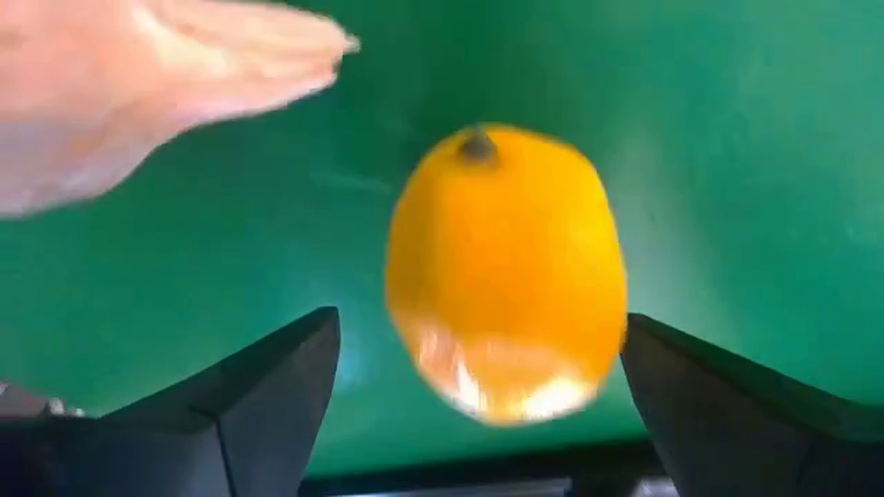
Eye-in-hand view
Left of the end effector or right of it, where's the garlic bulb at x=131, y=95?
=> left
